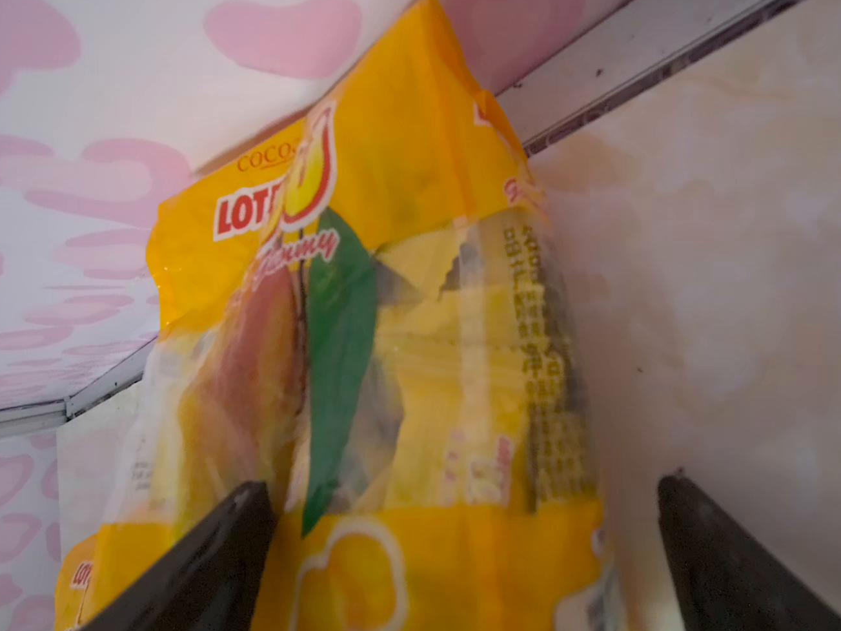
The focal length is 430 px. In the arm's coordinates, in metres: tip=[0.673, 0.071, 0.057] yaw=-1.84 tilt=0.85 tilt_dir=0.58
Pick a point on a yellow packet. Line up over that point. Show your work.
Yellow packet: at (364, 373)
Spot straight below the gripper: (457, 506)
Offset right in the picture ≈ -0.009 m
Offset up in the picture ≈ 0.029 m
Picture right, in the arm's axes = (cos(yaw), sin(yaw)) = (cos(-1.84), sin(-1.84)) = (-0.266, -0.964)
Picture up, in the arm's axes = (-sin(yaw), cos(yaw)) = (0.964, -0.266)
Move = offset right * picture right + offset up * picture up = -0.009 * (-0.266, -0.964) + 0.029 * (0.964, -0.266) = (0.030, 0.001) m
Goal = tip + move = (0.673, 0.071) + (0.030, 0.001) = (0.703, 0.072) m
Length of the move = sqrt(0.030^2 + 0.001^2) = 0.030 m
Lined up before moving (within 0.02 m)? 0.030 >= 0.02, so no
